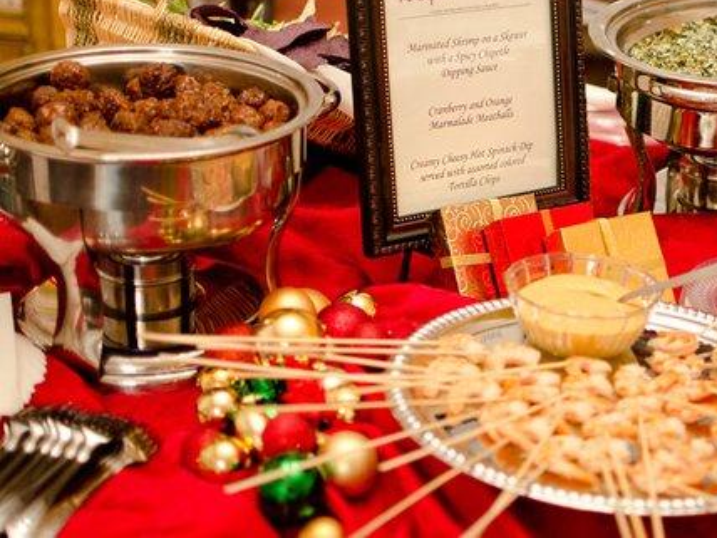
Prompt: Q: distance between the silver serving utensil at (138, 141) and the silver serving platter at (557, 495)? (in meters) Reply in plain English.
Response: Taking depth into account, the silver serving utensil at (138, 141) and the silver serving platter at (557, 495) are 0.46 m apart.

